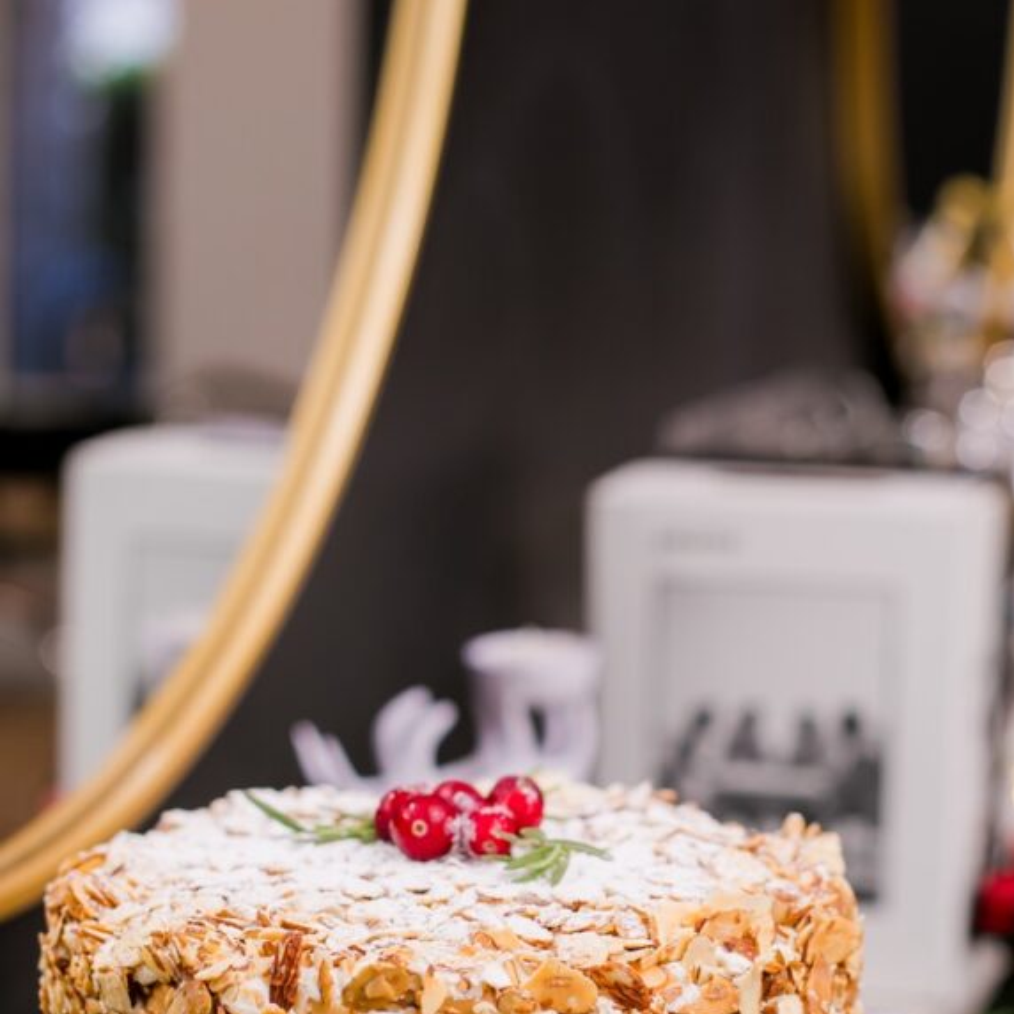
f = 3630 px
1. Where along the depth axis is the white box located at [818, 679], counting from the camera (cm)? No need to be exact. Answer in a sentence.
The distance from the camera to the white box located at [818, 679] is 141cm.
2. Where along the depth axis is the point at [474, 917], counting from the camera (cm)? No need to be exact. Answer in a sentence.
The distance from the camera to the point at [474, 917] is 90cm.
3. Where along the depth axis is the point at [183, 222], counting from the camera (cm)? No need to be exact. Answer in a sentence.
The distance from the camera to the point at [183, 222] is 112cm.
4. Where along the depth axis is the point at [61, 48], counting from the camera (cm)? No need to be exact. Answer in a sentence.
The distance from the camera to the point at [61, 48] is 106cm.
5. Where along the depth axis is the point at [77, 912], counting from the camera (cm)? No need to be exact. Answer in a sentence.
The distance from the camera to the point at [77, 912] is 91cm.
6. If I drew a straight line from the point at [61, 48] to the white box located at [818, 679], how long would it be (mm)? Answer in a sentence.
Measured point to point, the point at [61, 48] and the white box located at [818, 679] are 457mm apart.
